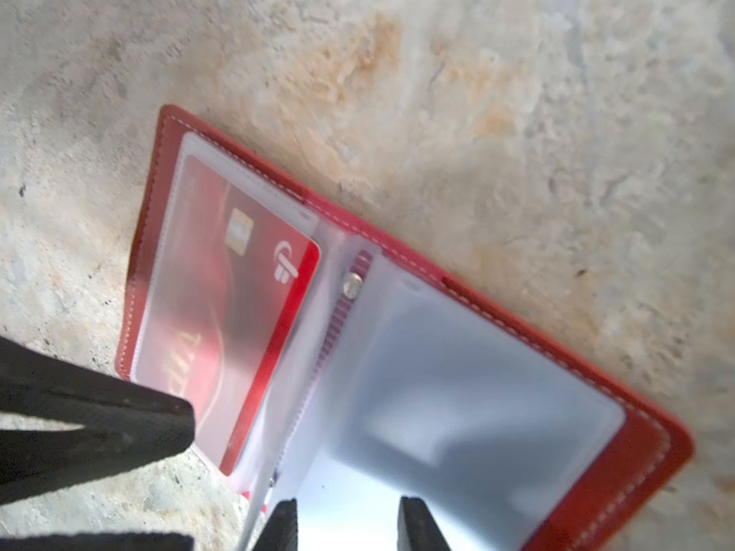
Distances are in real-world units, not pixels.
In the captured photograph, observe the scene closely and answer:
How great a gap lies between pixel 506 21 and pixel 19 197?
0.224 metres

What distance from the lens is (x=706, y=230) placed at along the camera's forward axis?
0.079 m

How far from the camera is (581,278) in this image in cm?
8.9

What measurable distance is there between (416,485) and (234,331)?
75 millimetres

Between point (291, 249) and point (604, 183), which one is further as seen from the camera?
point (291, 249)

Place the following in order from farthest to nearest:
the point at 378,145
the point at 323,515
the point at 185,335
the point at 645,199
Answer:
the point at 185,335
the point at 323,515
the point at 378,145
the point at 645,199

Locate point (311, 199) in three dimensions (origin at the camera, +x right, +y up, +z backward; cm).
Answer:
(-1.7, 2.0, -11.6)

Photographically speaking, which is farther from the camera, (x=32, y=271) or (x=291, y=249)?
(x=32, y=271)

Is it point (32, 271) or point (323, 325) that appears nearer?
point (323, 325)

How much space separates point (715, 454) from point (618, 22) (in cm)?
8.2

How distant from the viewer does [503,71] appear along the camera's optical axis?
91 millimetres

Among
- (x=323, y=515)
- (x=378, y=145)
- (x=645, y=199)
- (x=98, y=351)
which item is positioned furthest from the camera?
(x=98, y=351)

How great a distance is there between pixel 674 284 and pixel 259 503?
0.140 metres

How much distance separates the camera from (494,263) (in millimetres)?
97

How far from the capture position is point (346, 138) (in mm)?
109

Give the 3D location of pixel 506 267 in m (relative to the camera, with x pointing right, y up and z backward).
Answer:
(0.032, 0.001, -0.096)

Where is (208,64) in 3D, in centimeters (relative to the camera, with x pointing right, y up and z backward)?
(-5.1, 6.2, -12.6)

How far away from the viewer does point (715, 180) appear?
0.078 meters

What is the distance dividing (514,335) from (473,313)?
10 millimetres

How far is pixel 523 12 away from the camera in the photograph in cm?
8.8

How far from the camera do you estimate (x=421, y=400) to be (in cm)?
10.7

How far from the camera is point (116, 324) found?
0.167m

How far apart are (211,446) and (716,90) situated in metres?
0.171
